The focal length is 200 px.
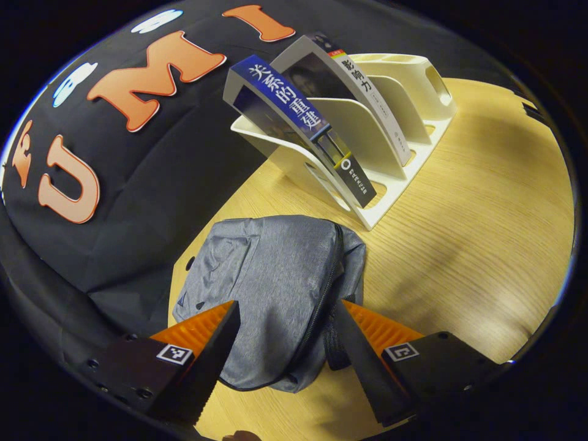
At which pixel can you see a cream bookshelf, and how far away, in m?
(375, 130), 0.188 m

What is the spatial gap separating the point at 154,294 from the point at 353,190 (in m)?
0.898

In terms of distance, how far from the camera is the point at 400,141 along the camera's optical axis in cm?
23.2

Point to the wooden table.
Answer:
[473,233]

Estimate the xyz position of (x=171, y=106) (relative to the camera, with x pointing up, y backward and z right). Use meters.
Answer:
(0.372, -0.381, -0.339)

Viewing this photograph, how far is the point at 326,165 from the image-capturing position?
209mm

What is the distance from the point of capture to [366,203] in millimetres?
257

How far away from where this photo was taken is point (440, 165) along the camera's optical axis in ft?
0.663

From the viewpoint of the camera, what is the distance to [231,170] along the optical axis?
60.2 centimetres

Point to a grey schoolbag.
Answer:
(274, 288)

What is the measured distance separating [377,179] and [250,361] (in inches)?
12.36

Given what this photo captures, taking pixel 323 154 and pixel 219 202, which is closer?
pixel 323 154

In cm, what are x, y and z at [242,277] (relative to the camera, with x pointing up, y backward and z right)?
(-9.5, -26.6, -7.4)

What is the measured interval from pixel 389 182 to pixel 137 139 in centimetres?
62.1

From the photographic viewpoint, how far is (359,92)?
0.584ft

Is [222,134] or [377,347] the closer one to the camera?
[377,347]

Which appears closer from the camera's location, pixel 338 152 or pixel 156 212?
pixel 338 152

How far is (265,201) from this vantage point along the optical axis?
1.510 feet

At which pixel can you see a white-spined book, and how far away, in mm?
[366, 92], 178 mm

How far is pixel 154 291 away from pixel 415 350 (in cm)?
92.7

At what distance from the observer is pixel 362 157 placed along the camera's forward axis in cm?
26.3

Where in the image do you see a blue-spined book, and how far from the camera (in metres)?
[299, 119], 0.176 metres
